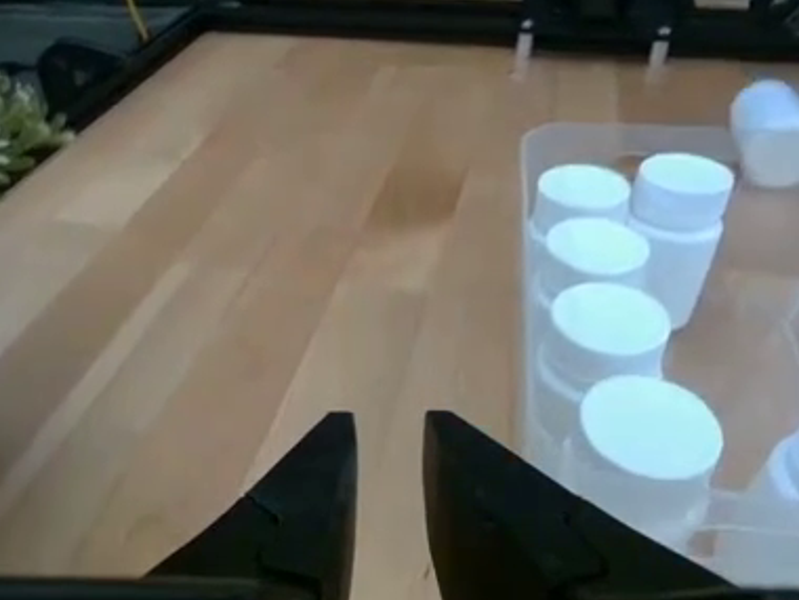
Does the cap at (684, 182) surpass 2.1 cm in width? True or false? True
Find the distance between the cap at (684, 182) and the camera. Approximately 27.3 cm
